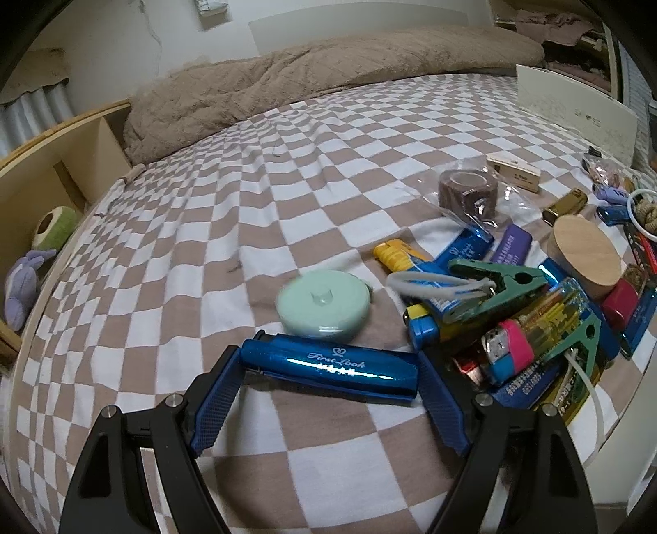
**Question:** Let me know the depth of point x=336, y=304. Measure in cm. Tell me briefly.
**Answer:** The camera depth at point x=336, y=304 is 12.6 centimeters.

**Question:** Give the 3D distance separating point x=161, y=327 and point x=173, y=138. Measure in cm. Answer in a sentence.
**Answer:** The direct distance between point x=161, y=327 and point x=173, y=138 works out to 72.4 centimeters.

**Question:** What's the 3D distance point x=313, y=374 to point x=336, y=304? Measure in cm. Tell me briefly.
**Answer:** The Euclidean distance from point x=313, y=374 to point x=336, y=304 measures 3.9 centimeters.

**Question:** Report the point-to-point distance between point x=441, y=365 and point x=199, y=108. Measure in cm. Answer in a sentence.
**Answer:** Taking depth into account, point x=441, y=365 and point x=199, y=108 are 85.7 centimeters apart.

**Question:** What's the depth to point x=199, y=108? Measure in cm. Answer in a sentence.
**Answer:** In this image, the depth of point x=199, y=108 is roughly 56.7 centimeters.

